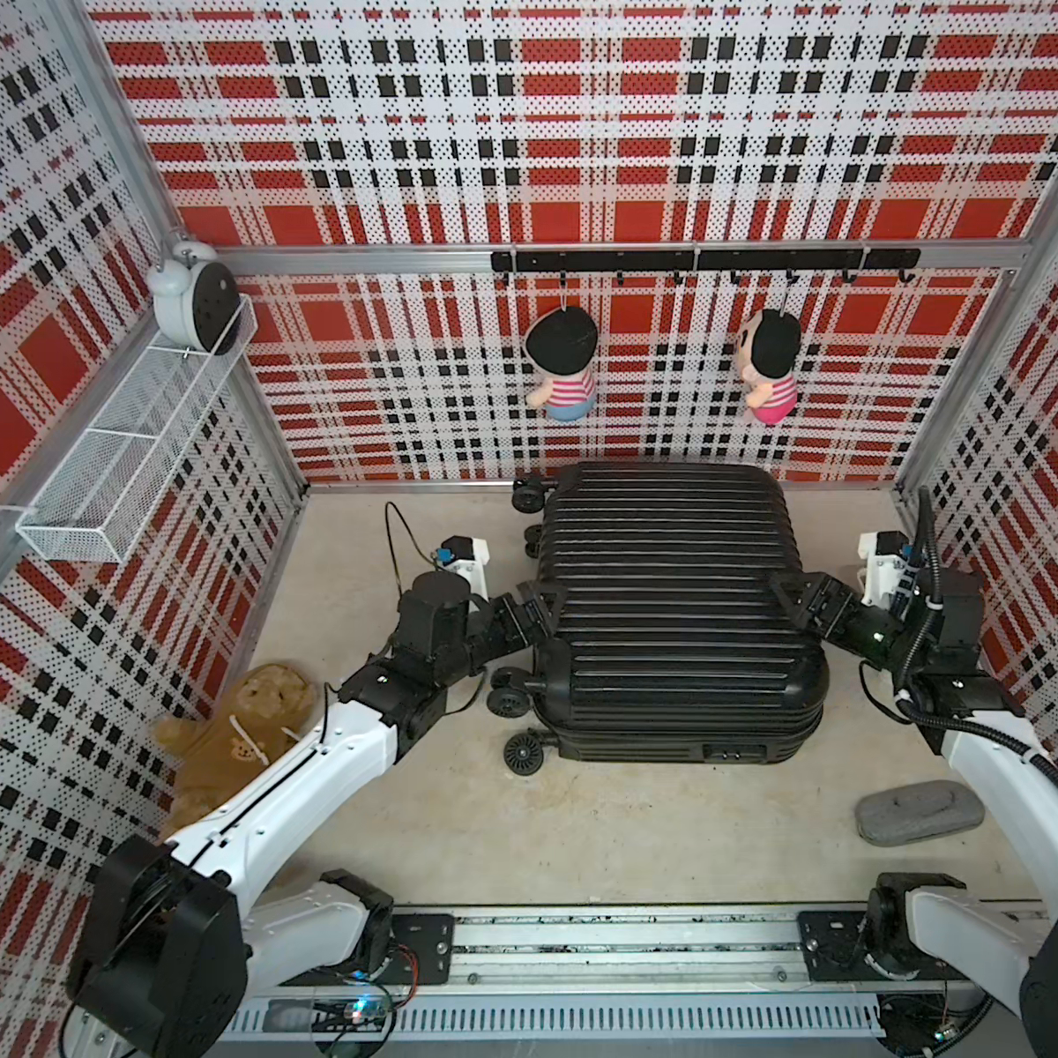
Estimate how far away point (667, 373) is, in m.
1.114
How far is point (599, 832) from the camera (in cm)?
84.0
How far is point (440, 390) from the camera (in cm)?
112.6
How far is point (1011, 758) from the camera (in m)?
0.522
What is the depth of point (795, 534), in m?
0.920
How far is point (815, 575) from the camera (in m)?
0.731
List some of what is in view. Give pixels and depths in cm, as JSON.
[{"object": "doll with pink skirt", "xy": [770, 340], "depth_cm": 97.5}, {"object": "doll with blue shorts", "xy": [561, 341], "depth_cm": 94.1}]
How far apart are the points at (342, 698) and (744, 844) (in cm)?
55.7
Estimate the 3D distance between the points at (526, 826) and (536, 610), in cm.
32.9
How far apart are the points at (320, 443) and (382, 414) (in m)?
0.142
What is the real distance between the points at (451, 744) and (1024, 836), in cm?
67.6
